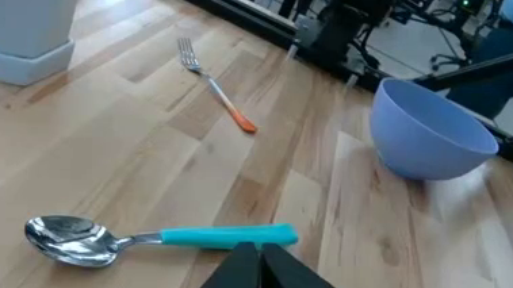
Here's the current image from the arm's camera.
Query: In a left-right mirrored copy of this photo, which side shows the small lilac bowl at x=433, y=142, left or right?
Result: left
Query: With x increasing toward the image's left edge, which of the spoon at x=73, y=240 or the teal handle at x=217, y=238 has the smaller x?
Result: the teal handle
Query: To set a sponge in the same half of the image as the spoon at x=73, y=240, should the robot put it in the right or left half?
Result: left
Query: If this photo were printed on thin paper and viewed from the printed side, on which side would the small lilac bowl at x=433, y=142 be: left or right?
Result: right
